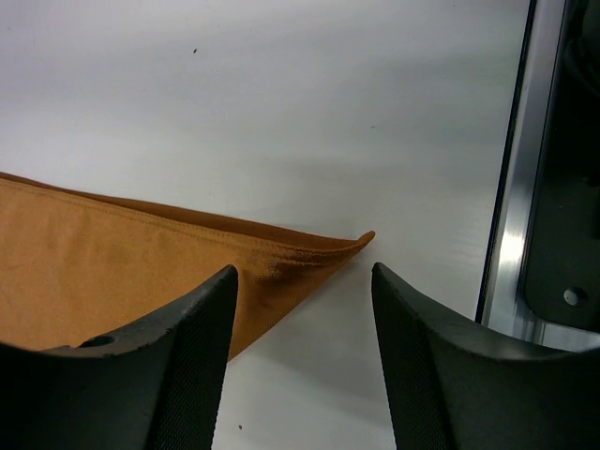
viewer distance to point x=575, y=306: 121 mm
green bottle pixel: no green bottle in view
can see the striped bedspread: NO
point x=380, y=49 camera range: 175 mm
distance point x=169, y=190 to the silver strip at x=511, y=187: 180 mm
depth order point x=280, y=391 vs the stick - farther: no stick in this image
